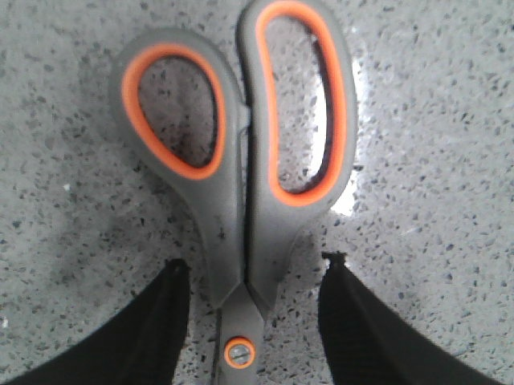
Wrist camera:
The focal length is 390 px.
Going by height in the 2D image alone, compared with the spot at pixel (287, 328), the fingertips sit higher.
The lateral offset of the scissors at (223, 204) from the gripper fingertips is 1.0 centimeters left.
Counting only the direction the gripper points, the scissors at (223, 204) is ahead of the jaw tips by 2.0 centimeters.
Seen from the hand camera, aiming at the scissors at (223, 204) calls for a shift up.
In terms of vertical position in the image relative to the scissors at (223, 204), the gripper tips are further down.
